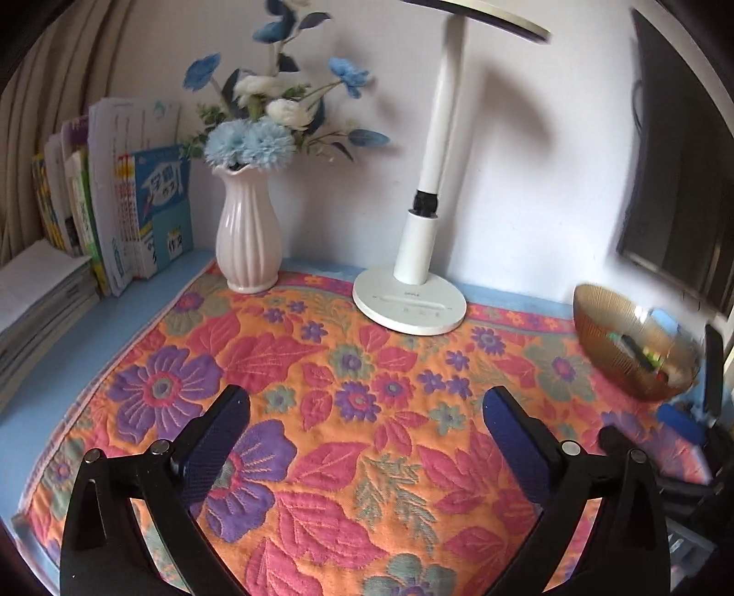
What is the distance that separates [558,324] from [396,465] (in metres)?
0.364

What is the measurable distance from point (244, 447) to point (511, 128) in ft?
1.731

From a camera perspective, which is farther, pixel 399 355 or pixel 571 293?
pixel 571 293

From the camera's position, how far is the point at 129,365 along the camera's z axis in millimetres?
201

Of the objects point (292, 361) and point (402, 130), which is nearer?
point (292, 361)

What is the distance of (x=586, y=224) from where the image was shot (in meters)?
0.396

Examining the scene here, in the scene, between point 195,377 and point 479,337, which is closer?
point 195,377

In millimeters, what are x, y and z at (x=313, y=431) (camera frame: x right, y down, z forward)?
(-38, 96, 199)

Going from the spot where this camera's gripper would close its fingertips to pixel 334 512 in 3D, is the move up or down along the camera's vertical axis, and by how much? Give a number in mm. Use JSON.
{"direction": "down", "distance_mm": 97}

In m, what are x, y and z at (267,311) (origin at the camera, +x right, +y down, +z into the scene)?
(-0.112, 0.005, 0.316)

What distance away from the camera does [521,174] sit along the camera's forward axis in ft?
1.227

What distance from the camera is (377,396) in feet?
0.784

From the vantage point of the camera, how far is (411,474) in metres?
0.176

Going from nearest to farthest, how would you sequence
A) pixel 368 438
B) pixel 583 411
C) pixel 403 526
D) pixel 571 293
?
pixel 403 526
pixel 368 438
pixel 583 411
pixel 571 293

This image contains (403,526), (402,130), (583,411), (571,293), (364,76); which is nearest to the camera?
(403,526)

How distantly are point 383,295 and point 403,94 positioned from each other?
1.000ft

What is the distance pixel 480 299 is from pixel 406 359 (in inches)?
7.65

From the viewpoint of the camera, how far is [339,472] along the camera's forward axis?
0.172 m

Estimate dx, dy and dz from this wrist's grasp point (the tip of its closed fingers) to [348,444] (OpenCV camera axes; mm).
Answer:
(-11, 69, 63)

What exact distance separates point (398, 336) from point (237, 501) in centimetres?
23.5

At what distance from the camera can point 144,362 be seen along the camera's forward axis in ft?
0.692

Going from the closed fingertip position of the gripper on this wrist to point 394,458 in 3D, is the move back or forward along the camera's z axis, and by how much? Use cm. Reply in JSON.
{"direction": "forward", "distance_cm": 5.6}

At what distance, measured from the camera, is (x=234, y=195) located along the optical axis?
0.288 m

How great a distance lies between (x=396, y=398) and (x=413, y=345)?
8.1 cm

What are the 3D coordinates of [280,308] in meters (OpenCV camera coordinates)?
(-0.098, 0.002, 0.325)

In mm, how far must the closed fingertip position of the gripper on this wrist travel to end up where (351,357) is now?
148

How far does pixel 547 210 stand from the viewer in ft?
1.305
